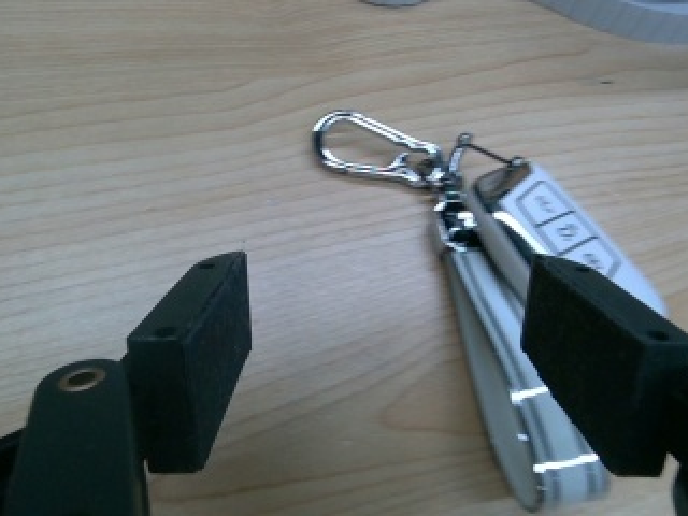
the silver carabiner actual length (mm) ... 48
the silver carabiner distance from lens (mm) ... 161
